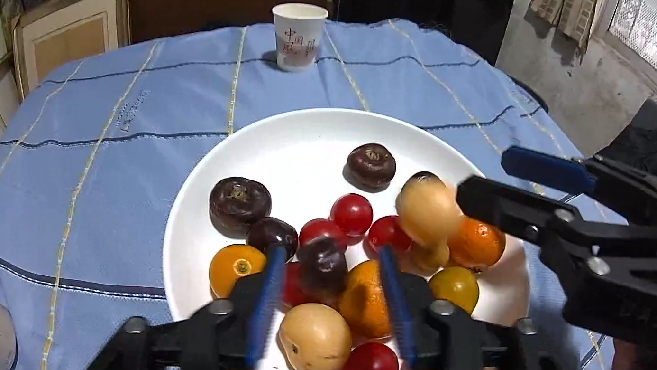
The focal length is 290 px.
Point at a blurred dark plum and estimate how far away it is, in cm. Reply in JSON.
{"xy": [323, 264], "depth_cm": 14.1}
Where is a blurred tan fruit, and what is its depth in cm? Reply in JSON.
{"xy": [427, 210], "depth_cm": 16.4}
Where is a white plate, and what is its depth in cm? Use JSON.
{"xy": [287, 127], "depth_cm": 24.4}
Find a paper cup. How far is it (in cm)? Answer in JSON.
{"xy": [299, 36], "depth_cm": 33.3}
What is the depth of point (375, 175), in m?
0.232
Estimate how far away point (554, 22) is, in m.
0.943
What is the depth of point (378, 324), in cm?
13.9
